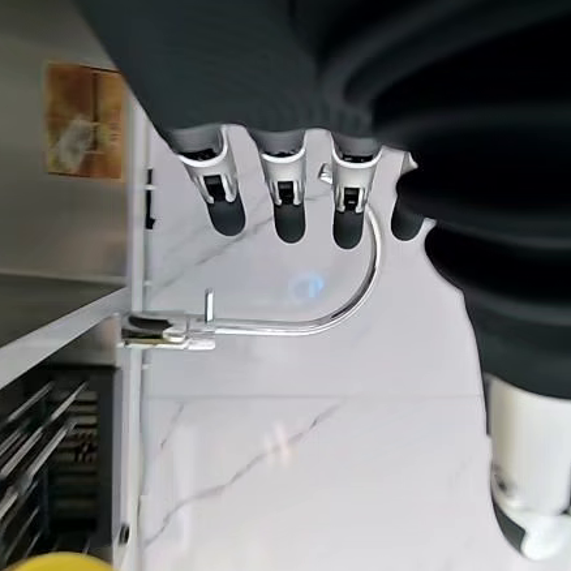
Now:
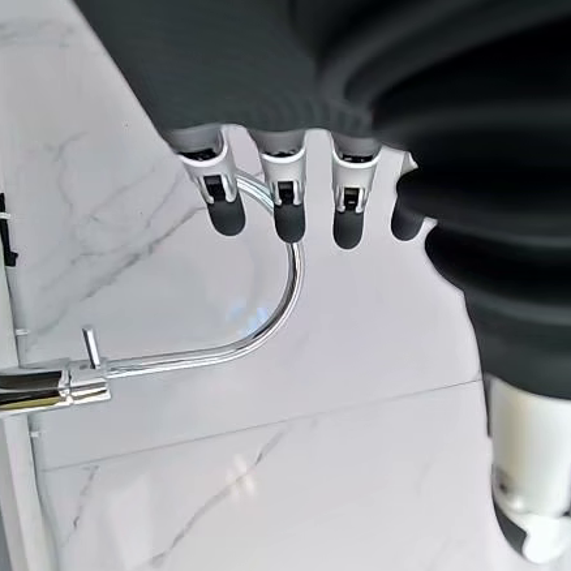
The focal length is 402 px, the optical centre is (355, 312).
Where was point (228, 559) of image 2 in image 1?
[274, 504]
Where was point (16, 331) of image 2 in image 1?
[144, 282]
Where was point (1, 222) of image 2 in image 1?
[147, 192]
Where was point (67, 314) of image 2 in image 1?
[184, 274]
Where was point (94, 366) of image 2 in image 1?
[206, 321]
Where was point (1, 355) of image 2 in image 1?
[135, 300]
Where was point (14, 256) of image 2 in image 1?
[152, 221]
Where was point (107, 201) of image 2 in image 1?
hidden
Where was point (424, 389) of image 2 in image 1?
[470, 393]
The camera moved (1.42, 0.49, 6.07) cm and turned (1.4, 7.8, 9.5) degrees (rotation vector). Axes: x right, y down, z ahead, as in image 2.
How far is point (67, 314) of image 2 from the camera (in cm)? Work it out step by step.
In image 1: (184, 274)
Lens distortion: small
Corrected for the turn = (184, 274) rotated by (-1.4, -7.8, -9.5) degrees = (112, 317)
Shift in x = 112 - 67 = 45 px
Pixels from centre = 112 - 355 = -243 px
Depth = (focal length · move right - pixels from centre · move ahead) / shift = (402 · 1.42 - (-243) · 6.07) / 45 = (570.84 - (-1475.01)) / 45 = 2045.85 / 45 = 45.5 cm
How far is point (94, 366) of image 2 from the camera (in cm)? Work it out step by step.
In image 1: (206, 321)
Lens distortion: small
Corrected for the turn = (206, 321) rotated by (-1.4, -7.8, -9.5) degrees = (145, 362)
Shift in x = 145 - 94 = 51 px
Pixels from centre = 145 - 355 = -210 px
Depth = (focal length · move right - pixels from centre · move ahead) / shift = (402 · 1.42 - (-210) · 6.07) / 51 = (570.84 - (-1274.7)) / 51 = 1845.54 / 51 = 36.2 cm
